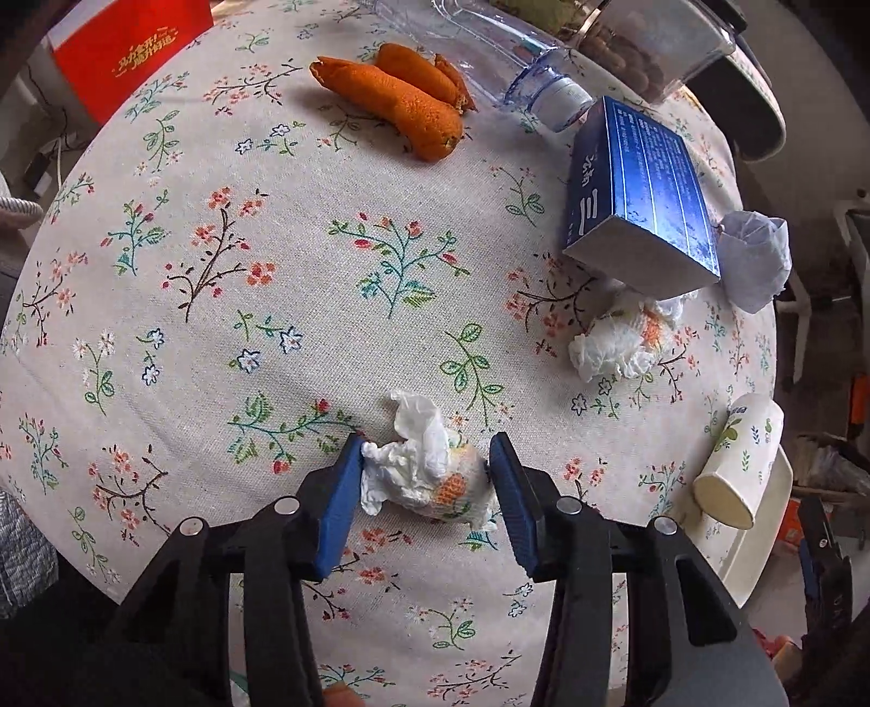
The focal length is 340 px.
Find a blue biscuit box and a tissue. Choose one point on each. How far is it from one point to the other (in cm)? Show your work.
Blue biscuit box: pixel (639, 224), depth ~ 9.9 cm
Tissue: pixel (436, 475), depth ~ 10.4 cm
Difference in the image plane ~ 11.5 cm
Depth difference = 10.4 - 9.9 = 0.5 cm
Total distance = sqrt(difference in the image plane**2 + depth difference**2) = sqrt(11.5**2 + 0.5**2) = 11.5 cm
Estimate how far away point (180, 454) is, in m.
0.102
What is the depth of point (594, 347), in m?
0.125
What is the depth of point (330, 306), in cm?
12.1
